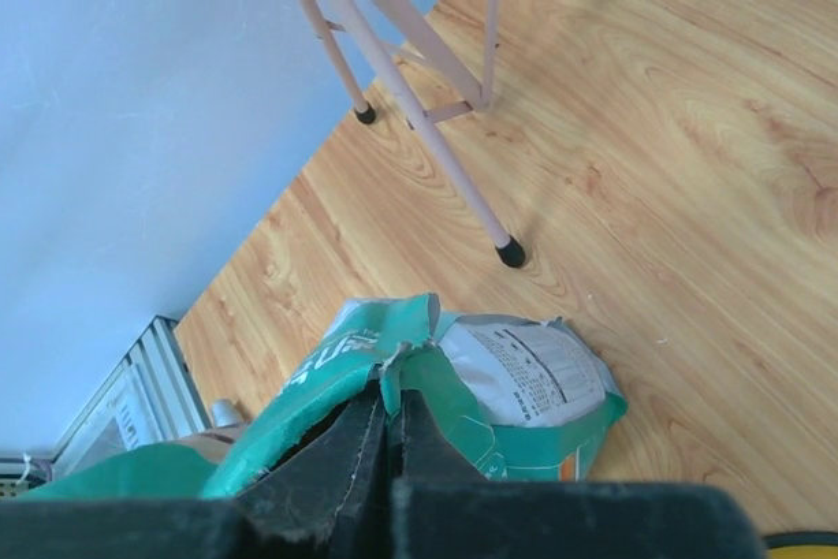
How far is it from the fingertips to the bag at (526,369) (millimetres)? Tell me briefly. 178 millimeters, roughly.
